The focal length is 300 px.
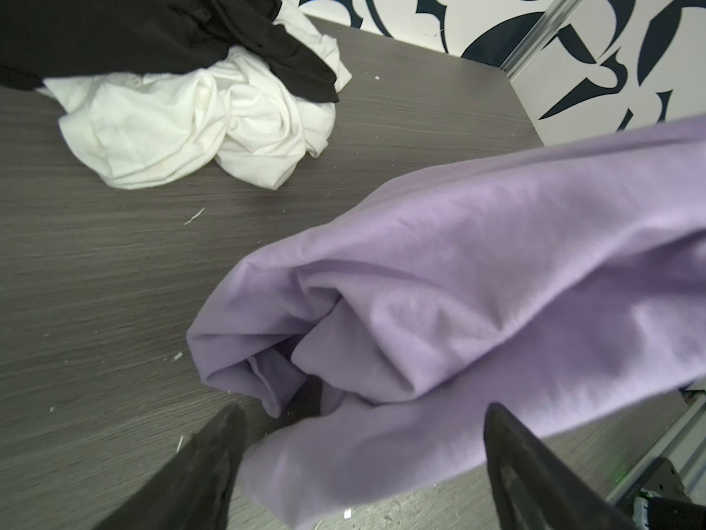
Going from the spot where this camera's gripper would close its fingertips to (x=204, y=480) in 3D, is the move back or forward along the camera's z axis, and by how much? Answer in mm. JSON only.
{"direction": "back", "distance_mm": 20}

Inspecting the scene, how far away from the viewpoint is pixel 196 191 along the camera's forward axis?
28.8cm

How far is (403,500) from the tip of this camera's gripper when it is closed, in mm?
227

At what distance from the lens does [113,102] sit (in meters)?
0.227

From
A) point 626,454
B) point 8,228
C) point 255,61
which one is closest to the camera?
point 8,228

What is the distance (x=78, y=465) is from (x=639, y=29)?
0.931 m

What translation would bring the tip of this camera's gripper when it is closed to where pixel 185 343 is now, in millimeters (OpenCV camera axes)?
(-134, 10, 145)

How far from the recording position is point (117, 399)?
0.696 ft

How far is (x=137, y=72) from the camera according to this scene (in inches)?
10.07

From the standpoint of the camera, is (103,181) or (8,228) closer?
(8,228)

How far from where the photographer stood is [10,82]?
25.2cm

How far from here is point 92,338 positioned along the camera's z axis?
0.716 ft

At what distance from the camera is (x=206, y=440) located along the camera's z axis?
78mm

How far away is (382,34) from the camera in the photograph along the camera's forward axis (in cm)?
57.0

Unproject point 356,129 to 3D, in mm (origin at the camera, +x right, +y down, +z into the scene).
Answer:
(6, -181, 417)

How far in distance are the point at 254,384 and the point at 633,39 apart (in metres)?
0.820

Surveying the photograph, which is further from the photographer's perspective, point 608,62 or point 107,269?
point 608,62

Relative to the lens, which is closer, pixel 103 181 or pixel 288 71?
pixel 103 181

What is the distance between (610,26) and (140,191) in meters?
0.834

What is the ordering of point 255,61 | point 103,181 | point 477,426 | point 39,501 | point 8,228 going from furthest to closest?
point 255,61
point 103,181
point 8,228
point 39,501
point 477,426

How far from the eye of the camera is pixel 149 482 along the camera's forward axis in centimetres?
6.5

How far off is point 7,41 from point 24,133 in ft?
0.203

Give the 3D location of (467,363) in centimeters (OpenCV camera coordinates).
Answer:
(5.1, 4.1, 13.2)

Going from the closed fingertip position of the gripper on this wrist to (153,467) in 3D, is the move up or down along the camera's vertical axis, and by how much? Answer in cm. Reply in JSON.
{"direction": "down", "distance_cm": 8.1}

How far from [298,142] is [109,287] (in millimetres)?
203

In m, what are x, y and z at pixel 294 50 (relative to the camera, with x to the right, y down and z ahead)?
(-0.064, -0.223, 0.323)

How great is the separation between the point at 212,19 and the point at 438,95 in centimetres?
40.5
